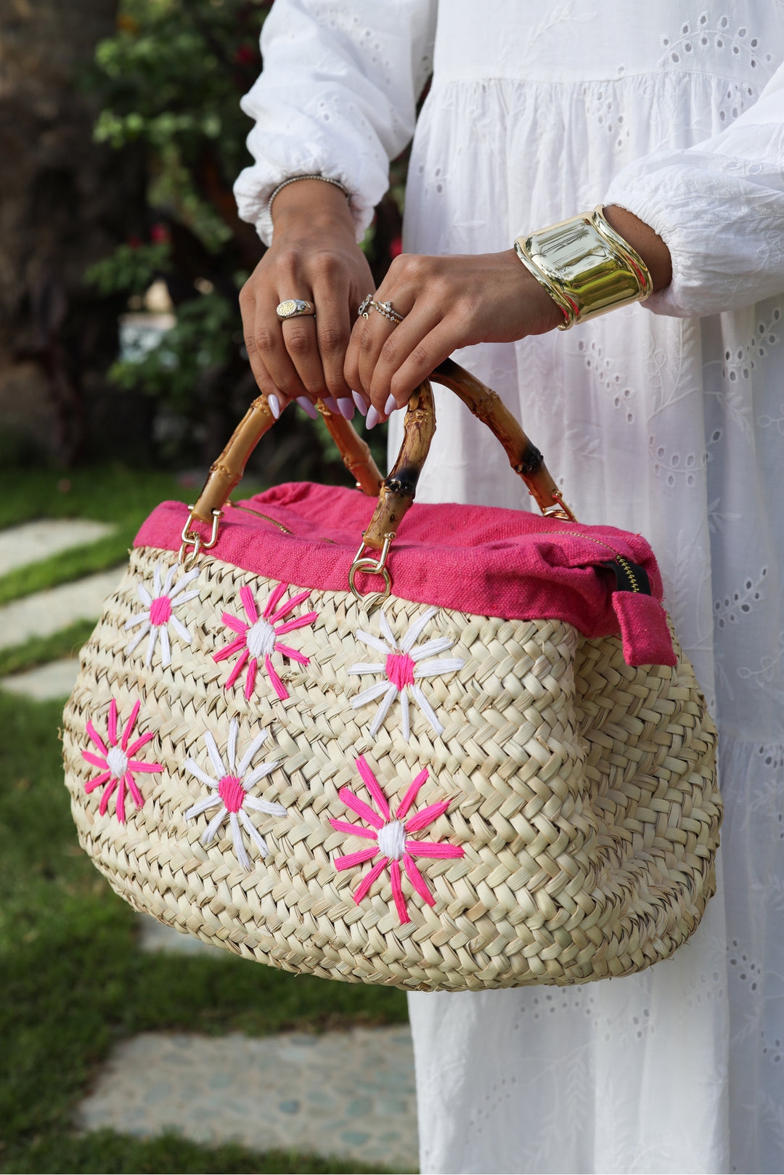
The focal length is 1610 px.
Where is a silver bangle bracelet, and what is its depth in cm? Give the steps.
Location: (305, 178)
Edge pixels: (273, 192), (340, 182)
Span in the image = sqrt((340 - 273)^2 + (192 - 182)^2) = 68 px
Actual span ≈ 4.3 cm
Distance from the camera = focal length * actual span / span in the image = 1610 * 4.3 / 68 = 101.8 cm
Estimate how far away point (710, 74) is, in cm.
96.4
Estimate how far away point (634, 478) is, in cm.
101.2
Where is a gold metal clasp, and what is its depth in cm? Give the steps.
Location: (372, 570)
Edge pixels: (366, 606), (385, 534)
Span in the image = sqrt((385 - 366)^2 + (606 - 534)^2) = 74 px
Actual span ≈ 4.0 cm
Distance from the camera = focal length * actual span / span in the image = 1610 * 4.0 / 74 = 87.0 cm
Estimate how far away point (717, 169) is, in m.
0.884
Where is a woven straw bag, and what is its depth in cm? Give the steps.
Location: (398, 732)
Edge pixels: (83, 652), (717, 812)
Span in the image = sqrt((717 - 83)^2 + (812 - 652)^2) = 654 px
Actual span ≈ 35.9 cm
Distance from the camera = focal length * actual span / span in the image = 1610 * 35.9 / 654 = 88.4 cm
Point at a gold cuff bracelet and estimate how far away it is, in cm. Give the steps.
Location: (584, 267)
Edge pixels: (517, 237), (649, 294)
Span in the image = sqrt((649 - 517)^2 + (294 - 237)^2) = 144 px
Actual span ≈ 7.9 cm
Distance from the camera = focal length * actual span / span in the image = 1610 * 7.9 / 144 = 88.3 cm
